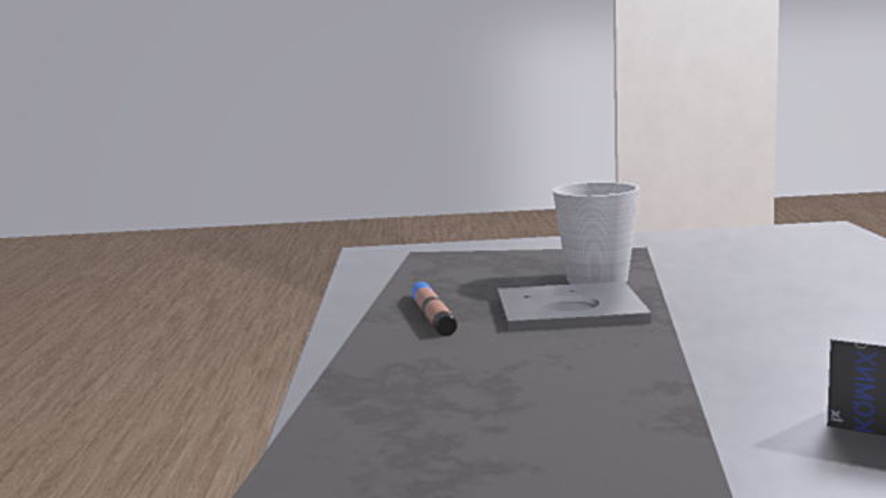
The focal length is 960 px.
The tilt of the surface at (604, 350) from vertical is 90 deg.
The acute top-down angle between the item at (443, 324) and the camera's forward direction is 11 deg.
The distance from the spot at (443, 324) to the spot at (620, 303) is 13.8 cm.
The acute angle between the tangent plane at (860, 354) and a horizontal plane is 90 deg.
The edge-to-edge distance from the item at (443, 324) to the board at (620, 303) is 3.7 cm.
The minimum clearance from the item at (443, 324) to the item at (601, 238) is 12.1 cm.
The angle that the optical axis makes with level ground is 12 deg.
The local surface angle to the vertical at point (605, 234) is 8 deg.
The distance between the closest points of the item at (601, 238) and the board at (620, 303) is 1.5 cm.
